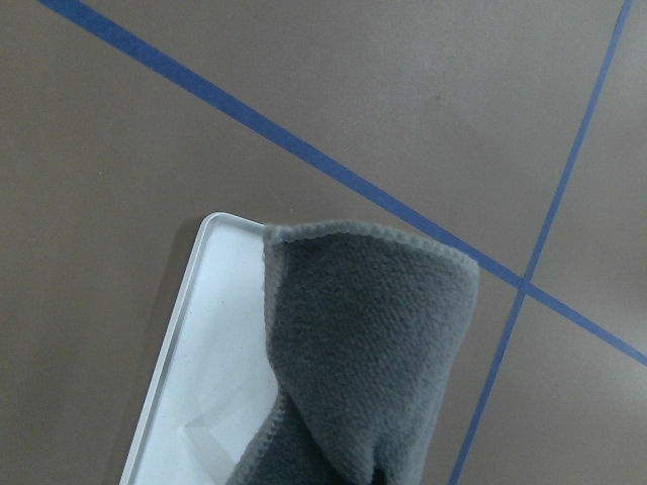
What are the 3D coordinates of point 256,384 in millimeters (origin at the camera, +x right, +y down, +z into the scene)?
(-40, 82, 276)

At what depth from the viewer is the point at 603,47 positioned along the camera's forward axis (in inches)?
16.34

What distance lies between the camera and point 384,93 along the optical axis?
30.0 centimetres

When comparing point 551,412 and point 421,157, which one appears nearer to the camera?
point 421,157

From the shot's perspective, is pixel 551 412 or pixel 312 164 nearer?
pixel 312 164

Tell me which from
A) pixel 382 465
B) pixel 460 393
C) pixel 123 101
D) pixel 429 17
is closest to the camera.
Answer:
pixel 382 465

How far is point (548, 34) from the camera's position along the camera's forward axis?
1.230 ft

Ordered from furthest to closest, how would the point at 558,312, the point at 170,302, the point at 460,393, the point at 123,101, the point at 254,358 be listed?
the point at 558,312 > the point at 460,393 > the point at 254,358 > the point at 170,302 > the point at 123,101

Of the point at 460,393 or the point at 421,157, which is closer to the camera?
the point at 421,157

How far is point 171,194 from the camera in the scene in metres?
0.240

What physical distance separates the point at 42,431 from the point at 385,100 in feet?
0.863

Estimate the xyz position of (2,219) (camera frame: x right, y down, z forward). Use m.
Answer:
(-0.140, -0.011, 0.204)

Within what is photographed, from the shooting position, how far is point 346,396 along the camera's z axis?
123 mm

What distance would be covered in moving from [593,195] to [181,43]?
387 millimetres

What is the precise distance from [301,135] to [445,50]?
12.8cm

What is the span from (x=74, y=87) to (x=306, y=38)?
0.125 m

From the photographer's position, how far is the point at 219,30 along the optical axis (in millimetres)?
241

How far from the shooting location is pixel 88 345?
0.229 meters

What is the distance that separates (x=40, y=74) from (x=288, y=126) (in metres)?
0.122

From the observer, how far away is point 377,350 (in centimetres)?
12.6

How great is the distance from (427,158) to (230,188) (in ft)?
0.470

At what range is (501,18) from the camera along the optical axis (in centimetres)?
34.5

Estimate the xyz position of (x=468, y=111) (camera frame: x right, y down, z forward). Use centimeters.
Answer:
(10.4, -9.7, 34.0)
